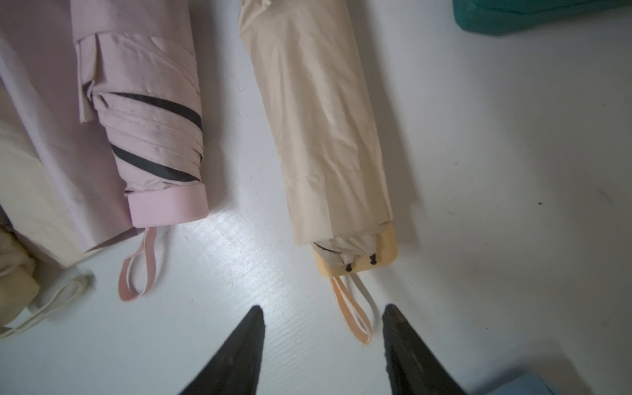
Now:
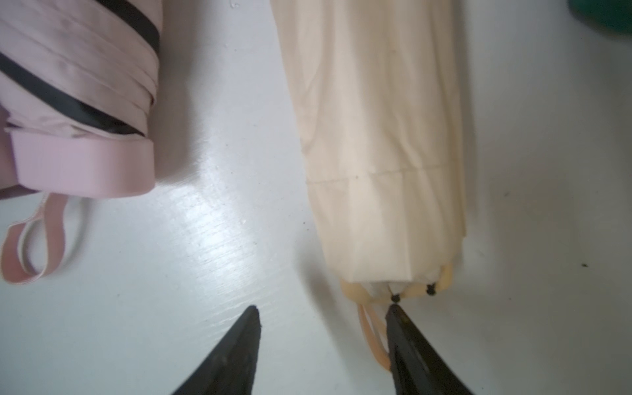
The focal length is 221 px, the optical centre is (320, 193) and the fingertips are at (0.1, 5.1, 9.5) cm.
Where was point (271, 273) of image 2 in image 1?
[296, 261]
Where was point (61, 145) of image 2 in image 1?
[157, 195]
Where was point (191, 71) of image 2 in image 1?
[221, 135]
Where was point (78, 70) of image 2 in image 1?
[165, 150]
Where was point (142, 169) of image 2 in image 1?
[200, 200]
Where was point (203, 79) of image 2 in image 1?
[229, 138]
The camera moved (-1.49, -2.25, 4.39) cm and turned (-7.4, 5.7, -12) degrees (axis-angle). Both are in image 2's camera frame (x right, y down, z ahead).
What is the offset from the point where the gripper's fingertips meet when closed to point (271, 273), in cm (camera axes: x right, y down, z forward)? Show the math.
Same point in image 1: (296, 261)
Lens distortion: small
With the camera's turn undone = (296, 261) rotated by (7.4, -5.7, 12) degrees = (264, 223)
Disparity in y = 223 - 273 = -50 px
Pixels from centre = 223 - 193 = 30 px
Depth = (focal length * move down - pixels from centre * move ahead) / disparity = (221 * (-2.25) - 30 * 4.39) / (-50) = (-497.25 - 131.7) / (-50) = -628.95 / (-50) = 12.6 cm
Right of the camera ~ -2.8 cm
Down from the camera ~ 4.2 cm
Offset = (right, down, depth) - fingertips = (-2.8, 4.2, 12.6) - (0.1, 5.1, 9.5) = (-2.9, -0.9, 3.1) cm
Between the fingers? no
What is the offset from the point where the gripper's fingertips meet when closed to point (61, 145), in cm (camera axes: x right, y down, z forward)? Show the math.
Same point in image 1: (157, 195)
Lens distortion: small
With the camera's turn undone = (157, 195) rotated by (7.4, -5.7, 12) degrees = (124, 125)
Disparity in x = 124 - 61 = 63 px
Pixels from centre = 124 - 320 = -196 px
Depth = (focal length * move right - pixels from centre * move ahead) / disparity = (221 * (-1.49) - (-196) * 4.39) / 63 = (-329.29 - (-860.44)) / 63 = 531.15 / 63 = 8.4 cm
Right of the camera = (x - centre x) * depth / focal length = (61 - 320) * 8.4 / 221 = -9.8 cm
Down from the camera = (y - centre y) * depth / focal length = (145 - 193) * 8.4 / 221 = -1.8 cm
Offset = (right, down, depth) - fingertips = (-9.8, -1.8, 8.4) - (0.1, 5.1, 9.5) = (-9.9, -6.9, -1.1) cm
Between the fingers? no
